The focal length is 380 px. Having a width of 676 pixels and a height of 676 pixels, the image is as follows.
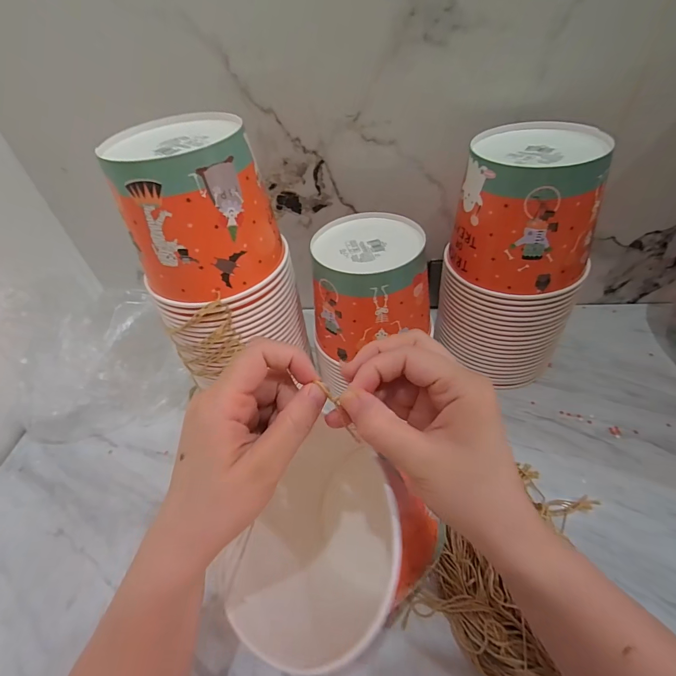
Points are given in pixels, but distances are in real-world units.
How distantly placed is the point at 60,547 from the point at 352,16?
2.206 feet

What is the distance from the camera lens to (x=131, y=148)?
350mm

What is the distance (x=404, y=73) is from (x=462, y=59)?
2.50 inches

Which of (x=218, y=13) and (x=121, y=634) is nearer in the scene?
(x=121, y=634)

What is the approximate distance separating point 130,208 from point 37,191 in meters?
0.342

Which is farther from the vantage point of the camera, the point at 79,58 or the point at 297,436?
the point at 79,58

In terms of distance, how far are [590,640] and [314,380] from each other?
205 millimetres

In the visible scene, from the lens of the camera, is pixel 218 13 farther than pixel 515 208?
Yes

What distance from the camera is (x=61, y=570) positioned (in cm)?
41.4

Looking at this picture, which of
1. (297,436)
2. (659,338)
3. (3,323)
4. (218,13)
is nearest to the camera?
(297,436)

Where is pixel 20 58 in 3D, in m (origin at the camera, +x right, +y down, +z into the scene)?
(-0.371, -0.326, 0.442)

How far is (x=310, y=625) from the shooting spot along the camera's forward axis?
0.292 m

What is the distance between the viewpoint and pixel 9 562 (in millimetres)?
430

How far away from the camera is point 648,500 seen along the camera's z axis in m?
0.407

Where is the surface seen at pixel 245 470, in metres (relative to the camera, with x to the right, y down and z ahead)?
(-0.050, 0.072, 0.206)

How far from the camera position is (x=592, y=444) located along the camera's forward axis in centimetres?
45.7

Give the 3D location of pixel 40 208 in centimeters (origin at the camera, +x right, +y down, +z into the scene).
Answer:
(-43.3, -18.9, 55.2)

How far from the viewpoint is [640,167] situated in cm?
49.3

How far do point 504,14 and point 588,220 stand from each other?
0.227 metres

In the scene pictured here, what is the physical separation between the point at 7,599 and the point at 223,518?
0.393 m

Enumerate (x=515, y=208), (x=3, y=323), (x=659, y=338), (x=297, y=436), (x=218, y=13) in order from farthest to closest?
1. (x=659, y=338)
2. (x=3, y=323)
3. (x=218, y=13)
4. (x=515, y=208)
5. (x=297, y=436)

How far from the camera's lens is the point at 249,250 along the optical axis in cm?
37.2

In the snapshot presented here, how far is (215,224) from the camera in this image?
1.112 ft
